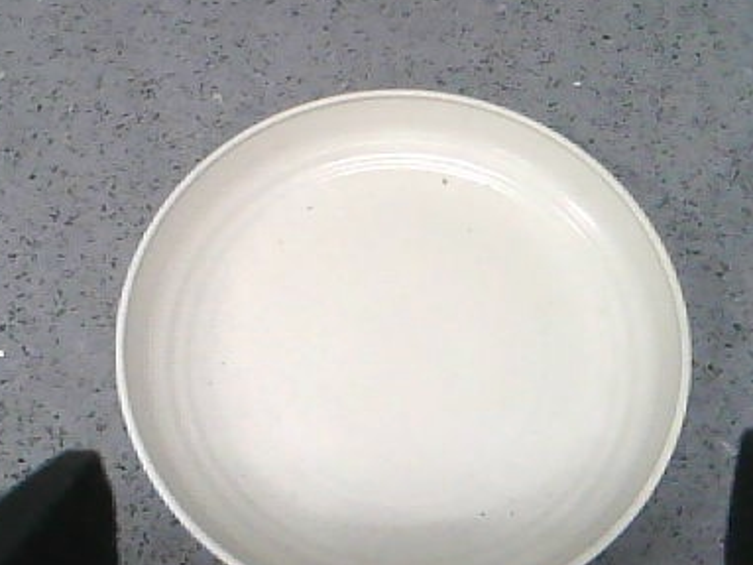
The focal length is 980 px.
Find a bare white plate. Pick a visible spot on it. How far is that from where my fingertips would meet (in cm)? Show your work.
Where the fingertips would meet: pixel (421, 504), depth ≈ 12.0 cm
Bare white plate: pixel (405, 349), depth ≈ 34.8 cm
Ahead = object depth - fingertip depth = 34.8 - 12.0 = 22.8 cm
Right of the fingertips ≈ -0.5 cm
Down from the fingertips ≈ 0.2 cm
Total distance = √(ahead² + right² + down²) = √(22.8² + (-0.5)² + 0.2²) = 22.8 cm
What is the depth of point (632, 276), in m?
0.35
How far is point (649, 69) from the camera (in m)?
0.43
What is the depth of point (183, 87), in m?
0.41
